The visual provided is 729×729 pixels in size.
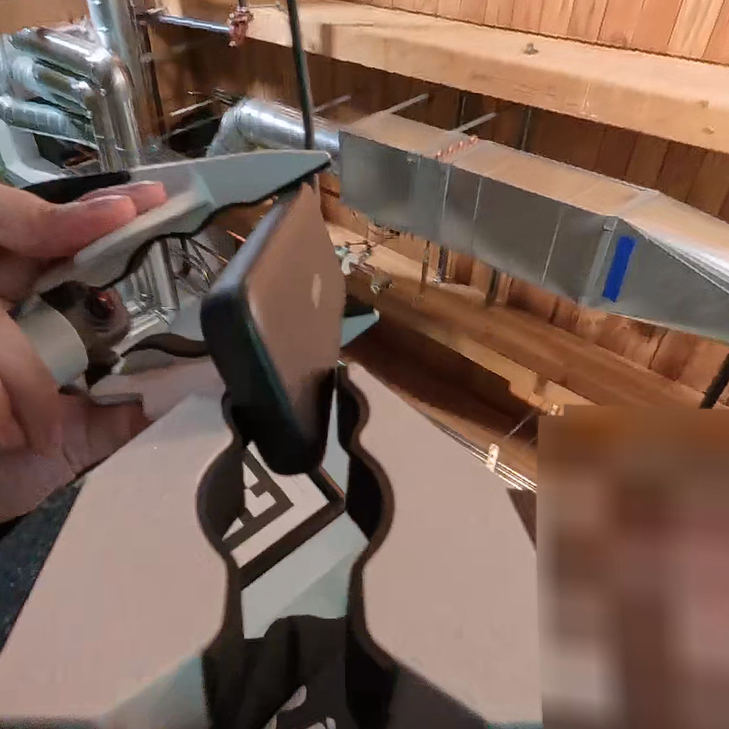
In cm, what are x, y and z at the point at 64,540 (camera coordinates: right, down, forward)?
(-4.2, 2.5, 7.9)

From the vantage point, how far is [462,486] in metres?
0.10

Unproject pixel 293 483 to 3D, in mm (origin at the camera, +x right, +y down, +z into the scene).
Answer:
(-99, 170, 821)

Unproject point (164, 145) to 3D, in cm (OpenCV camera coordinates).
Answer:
(-124.4, -130.1, 382.7)

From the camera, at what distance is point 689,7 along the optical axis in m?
2.37

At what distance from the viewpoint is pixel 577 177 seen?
2.21 meters

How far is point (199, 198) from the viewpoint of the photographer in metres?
0.19

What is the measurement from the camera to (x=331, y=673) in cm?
41.2

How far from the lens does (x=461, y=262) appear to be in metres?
3.54

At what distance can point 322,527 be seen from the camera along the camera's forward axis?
801 millimetres

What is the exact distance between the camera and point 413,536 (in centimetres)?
8.6

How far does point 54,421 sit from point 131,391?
0.106 ft

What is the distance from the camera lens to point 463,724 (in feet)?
0.20
